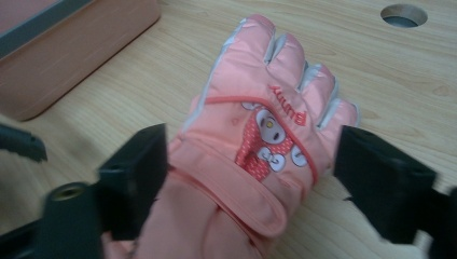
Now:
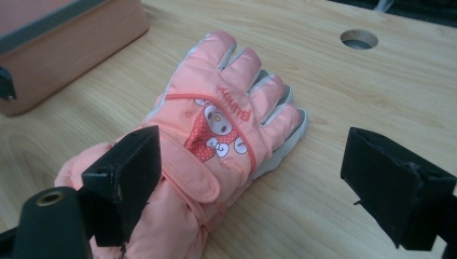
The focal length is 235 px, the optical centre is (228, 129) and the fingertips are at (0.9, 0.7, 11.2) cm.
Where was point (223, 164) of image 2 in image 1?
[280, 181]
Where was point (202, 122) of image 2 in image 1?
[254, 131]
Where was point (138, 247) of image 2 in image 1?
out of view
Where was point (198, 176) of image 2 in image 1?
[259, 201]
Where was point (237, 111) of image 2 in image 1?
[291, 114]
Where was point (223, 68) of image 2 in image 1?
[269, 61]
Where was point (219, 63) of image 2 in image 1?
[264, 55]
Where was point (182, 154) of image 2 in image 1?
[236, 175]
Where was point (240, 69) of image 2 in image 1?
[288, 61]
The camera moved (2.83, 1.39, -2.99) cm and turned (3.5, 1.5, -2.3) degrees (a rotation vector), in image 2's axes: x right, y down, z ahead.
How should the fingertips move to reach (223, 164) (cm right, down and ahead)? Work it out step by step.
Same point in image 1: (280, 181)
Lens distortion: small
With the camera's turn undone = (280, 181) rotated by (-3.5, -1.5, 2.3) degrees = (272, 198)
Parallax in x = 272 - 223 = 49 px
Pixels from centre = 272 - 228 = 44 px
Depth = (focal length * move right - pixels from centre * move ahead) / parallax = (235 * 2.83 - 44 * (-2.99)) / 49 = (665.05 - (-131.56)) / 49 = 796.61 / 49 = 16.3 cm
Right of the camera = (x - centre x) * depth / focal length = (223 - 228) * 16.3 / 235 = -0.3 cm
Down from the camera = (y - centre y) * depth / focal length = (164 - 129) * 16.3 / 235 = 2.4 cm
From the fingertips = (right, down, depth) - fingertips = (-0.3, 2.4, 16.3) - (0.9, 0.7, 11.2) = (-1.2, 1.7, 5.1) cm
Would the fingertips close on that exact spot? no
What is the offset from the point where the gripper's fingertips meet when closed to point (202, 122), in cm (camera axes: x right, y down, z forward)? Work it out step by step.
Same point in image 1: (254, 131)
Lens distortion: small
With the camera's turn undone = (254, 131) rotated by (-3.5, -1.5, 2.3) degrees = (247, 146)
Parallax in x = 247 - 202 = 45 px
Pixels from centre = 247 - 228 = 19 px
Depth = (focal length * move right - pixels from centre * move ahead) / parallax = (235 * 2.83 - 19 * (-2.99)) / 45 = (665.05 - (-56.81)) / 45 = 721.86 / 45 = 16.0 cm
Right of the camera = (x - centre x) * depth / focal length = (202 - 228) * 16.0 / 235 = -1.8 cm
Down from the camera = (y - centre y) * depth / focal length = (122 - 129) * 16.0 / 235 = -0.5 cm
From the fingertips = (right, down, depth) - fingertips = (-1.8, -0.5, 16.0) - (0.9, 0.7, 11.2) = (-2.7, -1.2, 4.8) cm
Would the fingertips close on that exact spot? no
